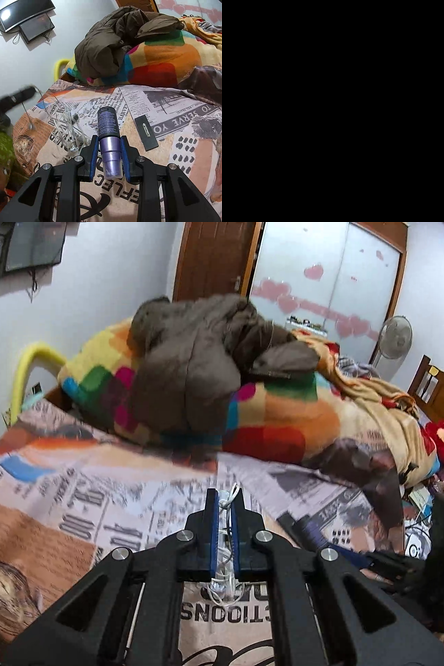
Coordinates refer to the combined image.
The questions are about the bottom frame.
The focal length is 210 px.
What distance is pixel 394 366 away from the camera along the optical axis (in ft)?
4.42

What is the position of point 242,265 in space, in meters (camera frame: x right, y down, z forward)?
(0.235, -2.098, 1.785)

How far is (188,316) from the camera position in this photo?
1.246 feet

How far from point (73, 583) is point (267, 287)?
215.6cm

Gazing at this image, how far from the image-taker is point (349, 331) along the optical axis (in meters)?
1.60

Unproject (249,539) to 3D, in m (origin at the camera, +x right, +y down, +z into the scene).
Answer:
(0.011, 0.038, 0.077)

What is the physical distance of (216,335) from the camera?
36.2 cm

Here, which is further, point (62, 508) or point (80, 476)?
point (80, 476)

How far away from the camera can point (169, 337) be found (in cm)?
34.0

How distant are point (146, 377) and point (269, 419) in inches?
9.98

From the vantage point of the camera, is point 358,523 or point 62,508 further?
point 358,523

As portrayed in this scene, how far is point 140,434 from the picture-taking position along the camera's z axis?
0.47 m

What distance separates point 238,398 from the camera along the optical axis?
41.7 centimetres

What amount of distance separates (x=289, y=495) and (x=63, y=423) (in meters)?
0.57

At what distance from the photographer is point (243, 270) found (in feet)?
6.01

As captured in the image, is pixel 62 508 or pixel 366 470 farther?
pixel 366 470

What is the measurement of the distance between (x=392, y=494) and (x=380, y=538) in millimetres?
105
